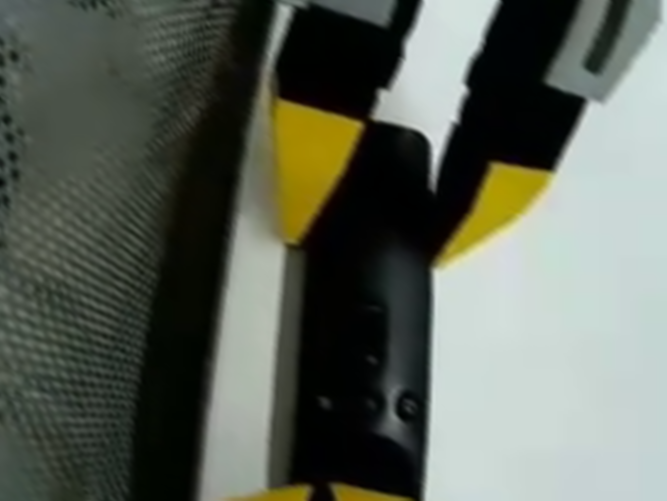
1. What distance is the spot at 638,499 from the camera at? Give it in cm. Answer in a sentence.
The spot at 638,499 sits about 17.7 centimetres away.
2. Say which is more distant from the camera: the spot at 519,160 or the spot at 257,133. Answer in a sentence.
The spot at 257,133, it's more distant.
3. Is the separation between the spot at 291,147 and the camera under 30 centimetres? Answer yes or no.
Yes
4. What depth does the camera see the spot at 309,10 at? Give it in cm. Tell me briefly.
Close to 9.9 centimetres.
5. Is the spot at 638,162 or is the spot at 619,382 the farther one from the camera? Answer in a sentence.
The spot at 638,162 is further away.
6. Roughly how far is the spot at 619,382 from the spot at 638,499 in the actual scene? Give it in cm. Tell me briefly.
Roughly 5.6 centimetres.
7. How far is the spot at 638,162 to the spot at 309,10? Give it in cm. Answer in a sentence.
They're about 20.3 centimetres apart.
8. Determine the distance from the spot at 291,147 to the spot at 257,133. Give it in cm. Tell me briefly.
About 4.3 centimetres.
